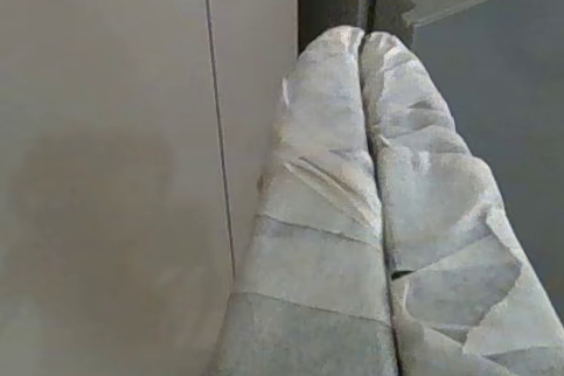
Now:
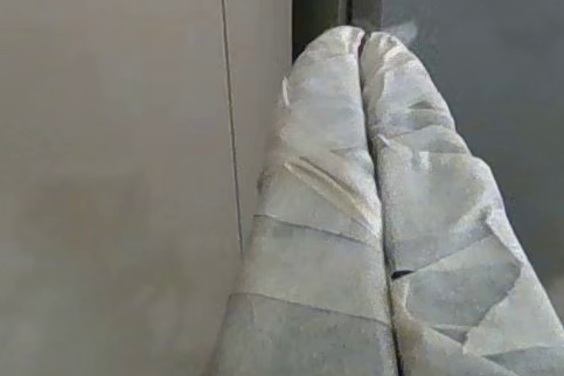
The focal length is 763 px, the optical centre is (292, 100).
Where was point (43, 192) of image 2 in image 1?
[10, 320]
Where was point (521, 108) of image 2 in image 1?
[554, 185]
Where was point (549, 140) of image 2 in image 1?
out of view
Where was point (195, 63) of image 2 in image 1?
[186, 168]
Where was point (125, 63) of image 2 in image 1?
[102, 178]
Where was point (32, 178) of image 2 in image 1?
out of view
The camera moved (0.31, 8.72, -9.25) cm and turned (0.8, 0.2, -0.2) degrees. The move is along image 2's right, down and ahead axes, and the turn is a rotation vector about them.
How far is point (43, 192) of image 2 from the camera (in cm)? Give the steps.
Same point in image 1: (10, 320)
Lens distortion: small
With the camera's turn undone = (10, 320) rotated by (-0.8, -0.2, 0.2) degrees = (5, 331)
Parallax in y = 331 − 192 = 139 px
Pixels from centre = 331 − 100 = 231 px
Depth = (focal length × move down − pixels from centre × move ahead) / parallax = (763 × 8.72 − 231 × (-9.25)) / 139 = (6653.36 − (-2136.75)) / 139 = 8790.11 / 139 = 63.2 cm
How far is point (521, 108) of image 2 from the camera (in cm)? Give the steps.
Same point in image 1: (554, 185)
Lens distortion: small
With the camera's turn undone = (554, 185) rotated by (-0.8, -0.2, 0.2) degrees = (551, 197)
Parallax in y = 197 − 108 = 89 px
Pixels from centre = 197 − 100 = 97 px
Depth = (focal length × move down − pixels from centre × move ahead) / parallax = (763 × 8.72 − 97 × (-9.25)) / 89 = (6653.36 − (-897.25)) / 89 = 7550.61 / 89 = 84.8 cm
